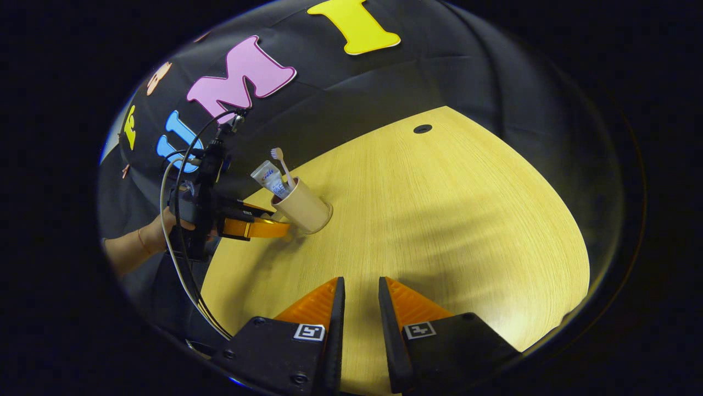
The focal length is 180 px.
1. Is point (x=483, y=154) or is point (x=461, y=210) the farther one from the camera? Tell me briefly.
Probably point (x=483, y=154).
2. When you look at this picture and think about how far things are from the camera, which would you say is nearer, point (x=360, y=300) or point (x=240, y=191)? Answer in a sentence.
That would be point (x=360, y=300).
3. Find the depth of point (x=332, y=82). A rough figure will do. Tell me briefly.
Around 402 millimeters.
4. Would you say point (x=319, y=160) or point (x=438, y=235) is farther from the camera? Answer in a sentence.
Point (x=319, y=160) is further.
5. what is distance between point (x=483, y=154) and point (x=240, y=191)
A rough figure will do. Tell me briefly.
Looks like 930 millimeters.
